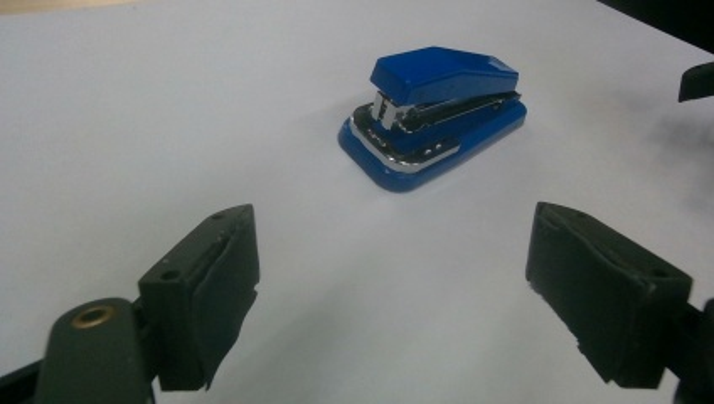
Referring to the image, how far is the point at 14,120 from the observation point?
0.184 m

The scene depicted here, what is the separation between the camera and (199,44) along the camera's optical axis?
254mm

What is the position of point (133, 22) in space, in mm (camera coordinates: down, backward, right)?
(-127, -257, -158)

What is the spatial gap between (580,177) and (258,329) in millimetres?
214

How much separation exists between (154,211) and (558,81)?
0.320 m

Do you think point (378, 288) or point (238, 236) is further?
point (378, 288)

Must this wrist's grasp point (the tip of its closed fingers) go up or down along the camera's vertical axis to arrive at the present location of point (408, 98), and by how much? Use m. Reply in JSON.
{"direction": "up", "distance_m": 0.055}

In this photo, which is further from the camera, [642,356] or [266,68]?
[266,68]

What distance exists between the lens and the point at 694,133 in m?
0.296

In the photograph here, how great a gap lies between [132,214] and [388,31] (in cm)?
25.2

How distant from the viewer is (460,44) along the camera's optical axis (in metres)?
0.323

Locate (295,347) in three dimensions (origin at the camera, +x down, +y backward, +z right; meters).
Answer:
(0.055, -0.139, -0.024)

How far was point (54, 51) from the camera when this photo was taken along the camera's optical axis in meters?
0.222

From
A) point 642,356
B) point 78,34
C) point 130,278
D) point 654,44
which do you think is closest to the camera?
point 642,356

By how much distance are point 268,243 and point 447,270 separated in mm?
84

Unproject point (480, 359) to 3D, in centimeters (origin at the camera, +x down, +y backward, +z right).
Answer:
(6.4, -14.8, 5.0)

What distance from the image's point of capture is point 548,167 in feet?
0.771

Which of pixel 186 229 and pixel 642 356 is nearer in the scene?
pixel 642 356

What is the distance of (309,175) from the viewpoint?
0.195m

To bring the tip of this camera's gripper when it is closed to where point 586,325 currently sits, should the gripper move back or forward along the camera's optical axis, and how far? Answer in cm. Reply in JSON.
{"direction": "back", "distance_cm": 3.8}

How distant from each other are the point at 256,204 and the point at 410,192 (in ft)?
0.265

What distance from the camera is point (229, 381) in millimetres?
128

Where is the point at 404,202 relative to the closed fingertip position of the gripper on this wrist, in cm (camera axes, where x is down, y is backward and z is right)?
(-0.7, -8.1, 1.6)

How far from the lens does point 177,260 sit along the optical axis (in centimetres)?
7.1

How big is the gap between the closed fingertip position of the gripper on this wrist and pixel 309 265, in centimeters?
6.1

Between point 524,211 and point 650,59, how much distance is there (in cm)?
31.3

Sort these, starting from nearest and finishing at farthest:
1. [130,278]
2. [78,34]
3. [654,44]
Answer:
[130,278] < [78,34] < [654,44]
